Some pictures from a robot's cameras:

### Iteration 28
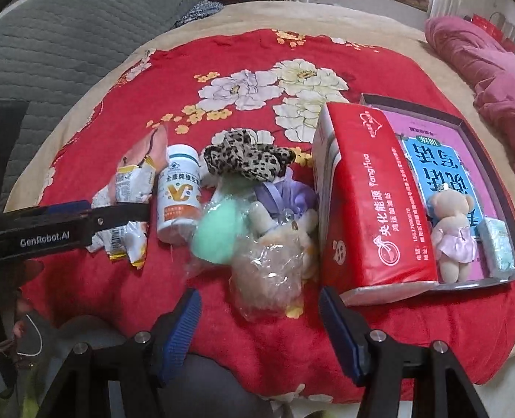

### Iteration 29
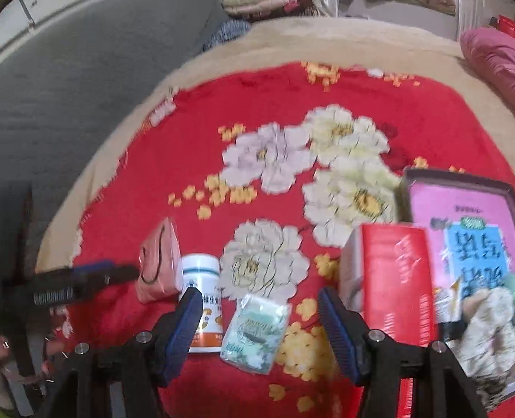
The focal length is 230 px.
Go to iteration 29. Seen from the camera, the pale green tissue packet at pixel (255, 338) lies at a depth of 19.5 cm.
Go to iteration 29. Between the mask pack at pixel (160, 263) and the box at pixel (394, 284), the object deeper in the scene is the mask pack.
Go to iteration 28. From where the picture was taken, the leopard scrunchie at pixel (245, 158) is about 21.0 cm away.
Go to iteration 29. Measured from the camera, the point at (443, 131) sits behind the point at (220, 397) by 13.3 cm.
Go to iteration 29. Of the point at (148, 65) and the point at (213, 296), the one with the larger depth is the point at (148, 65).
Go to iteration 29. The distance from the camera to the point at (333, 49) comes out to 63.7 cm.
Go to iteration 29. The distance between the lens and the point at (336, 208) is 27.5 cm.
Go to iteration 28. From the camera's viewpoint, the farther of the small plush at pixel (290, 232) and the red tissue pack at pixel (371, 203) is the small plush.
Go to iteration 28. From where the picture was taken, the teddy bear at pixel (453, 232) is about 16.8 cm away.
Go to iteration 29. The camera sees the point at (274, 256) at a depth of 25.8 cm.
